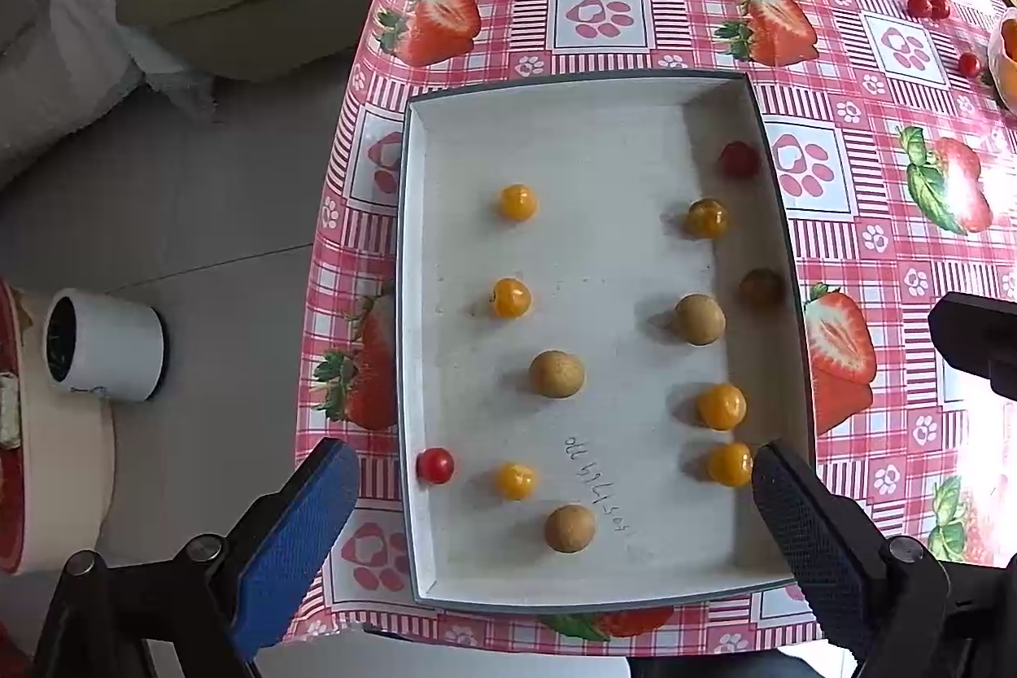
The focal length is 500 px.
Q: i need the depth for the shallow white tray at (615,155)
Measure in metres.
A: 0.295 m
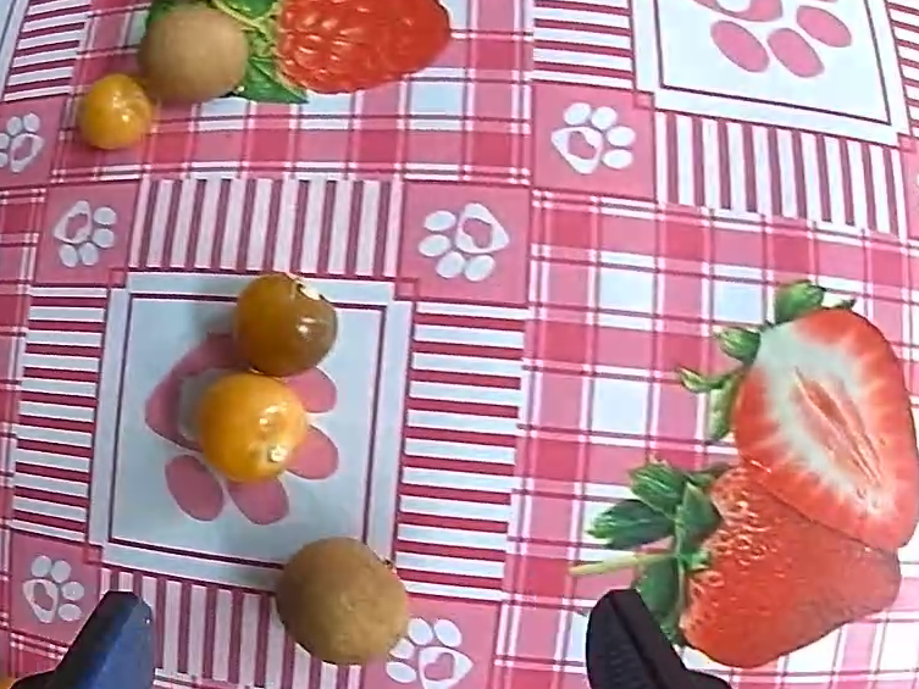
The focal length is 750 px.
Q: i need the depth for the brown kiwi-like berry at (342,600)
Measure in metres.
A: 0.145 m
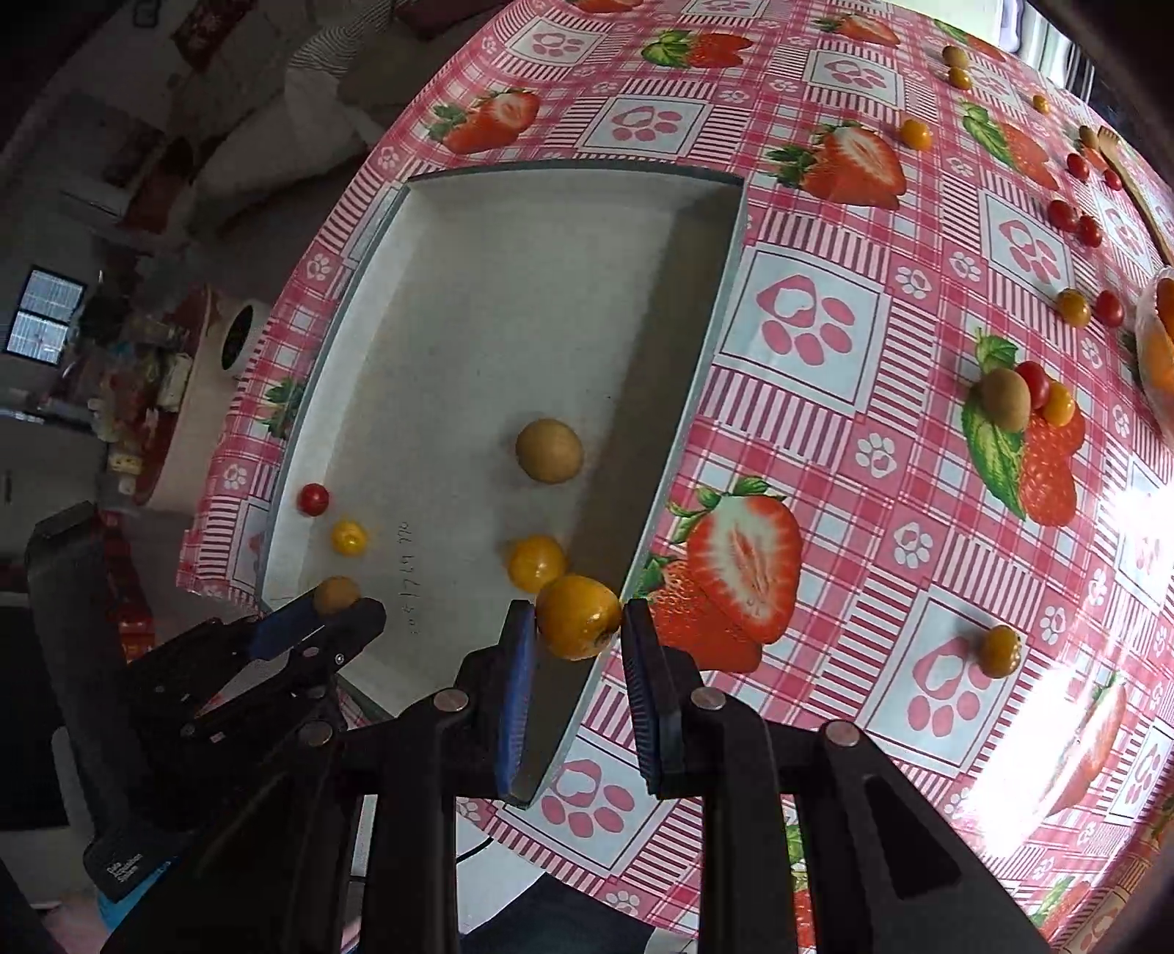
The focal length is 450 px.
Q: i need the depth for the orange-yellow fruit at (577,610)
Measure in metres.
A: 0.115 m
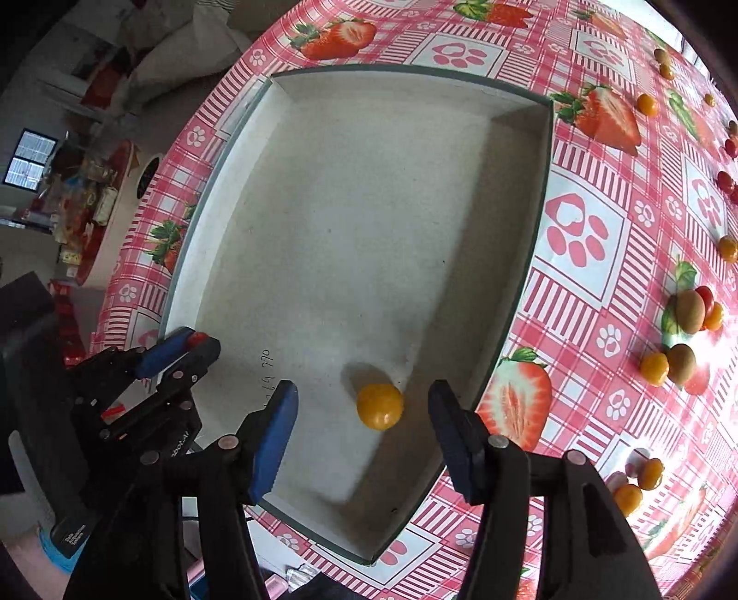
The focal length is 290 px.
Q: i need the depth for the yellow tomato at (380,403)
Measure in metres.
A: 0.140 m
